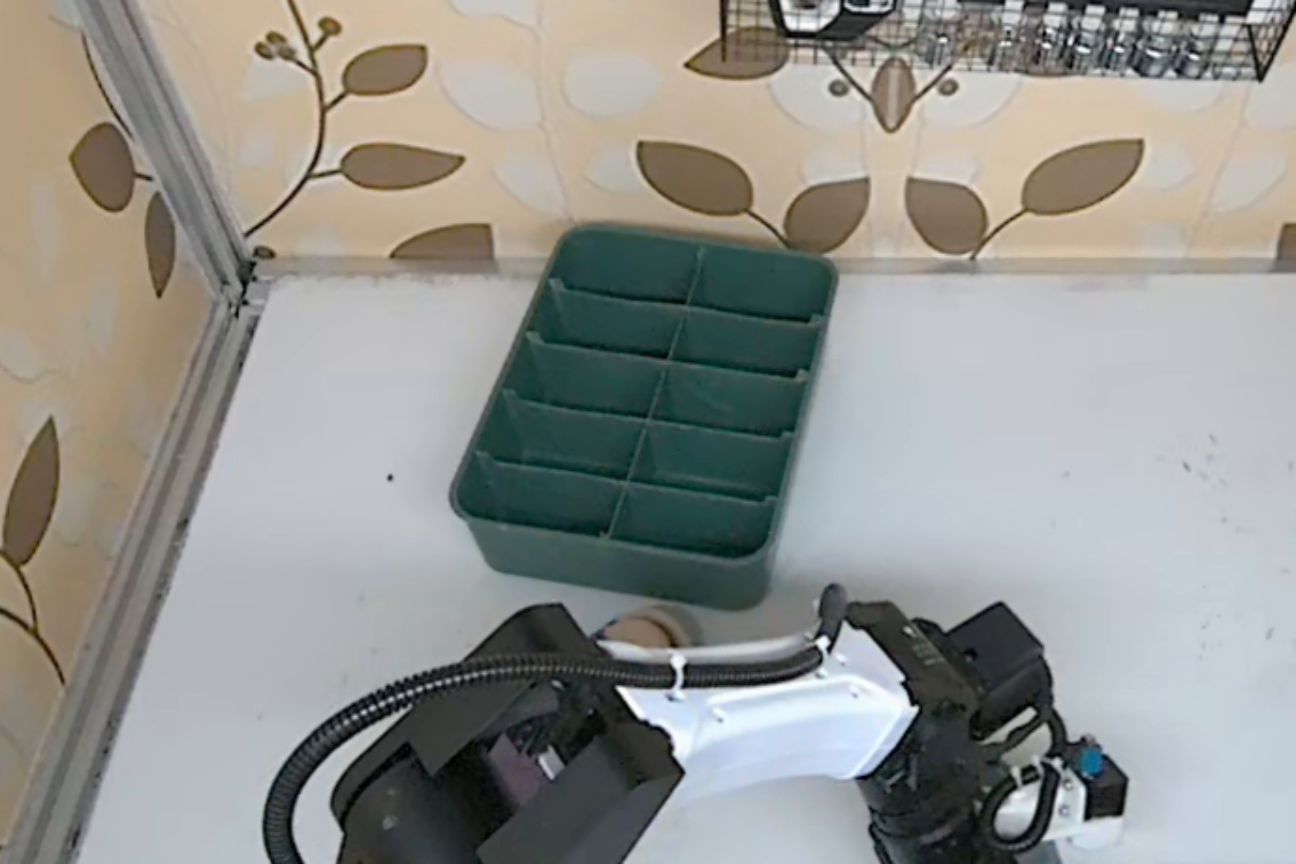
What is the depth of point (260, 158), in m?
1.179
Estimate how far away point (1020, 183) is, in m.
1.192
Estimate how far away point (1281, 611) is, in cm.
102.2
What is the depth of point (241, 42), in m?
1.082
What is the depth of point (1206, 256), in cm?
125.5
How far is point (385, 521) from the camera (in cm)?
107.9
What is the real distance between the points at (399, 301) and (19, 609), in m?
0.394
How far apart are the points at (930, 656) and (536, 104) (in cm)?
63.6
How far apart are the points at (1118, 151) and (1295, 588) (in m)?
0.393
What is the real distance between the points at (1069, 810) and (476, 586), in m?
0.465
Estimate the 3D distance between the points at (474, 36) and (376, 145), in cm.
13.8
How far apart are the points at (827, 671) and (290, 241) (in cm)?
83.4
